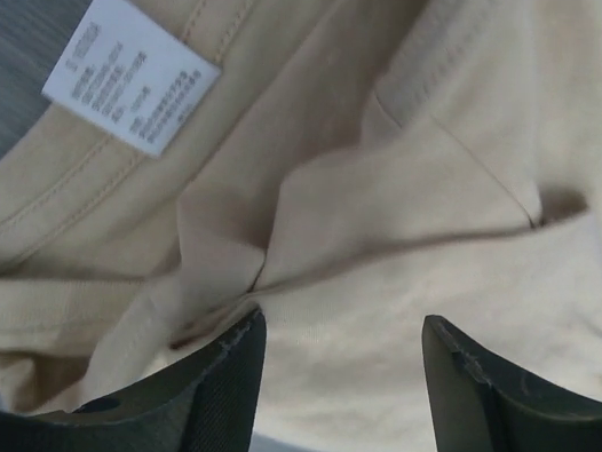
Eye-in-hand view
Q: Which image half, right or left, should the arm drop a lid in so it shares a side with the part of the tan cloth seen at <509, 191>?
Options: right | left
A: right
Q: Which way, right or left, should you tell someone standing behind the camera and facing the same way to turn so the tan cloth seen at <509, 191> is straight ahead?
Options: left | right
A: right
